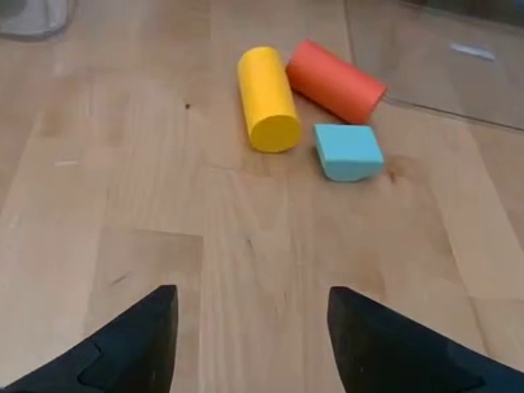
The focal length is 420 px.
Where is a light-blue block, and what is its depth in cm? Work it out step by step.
Position in the image: (346, 149)
Endpoints: (317, 152), (381, 152)
Span in the image = 381 - 317 = 64 px
True span ≈ 3.7 cm
Distance = focal length × true span / span in the image = 420 × 3.7 / 64 = 24.3 cm
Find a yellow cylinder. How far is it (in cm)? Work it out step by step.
Position in the image: (267, 96)
Endpoints: (241, 105), (291, 95)
Span in the image = √((291 - 241)² + (105 - 95)²) = 51 px
True span ≈ 2.8 cm
Distance = focal length × true span / span in the image = 420 × 2.8 / 51 = 23.1 cm
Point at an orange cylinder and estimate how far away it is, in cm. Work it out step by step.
Position in the image: (334, 78)
Endpoints: (290, 58), (374, 109)
Span in the image = √((374 - 290)² + (109 - 58)²) = 98 px
True span ≈ 6.1 cm
Distance = focal length × true span / span in the image = 420 × 6.1 / 98 = 26.1 cm
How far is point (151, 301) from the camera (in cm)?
9.7
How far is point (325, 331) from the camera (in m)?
0.191
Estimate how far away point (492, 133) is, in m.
0.298
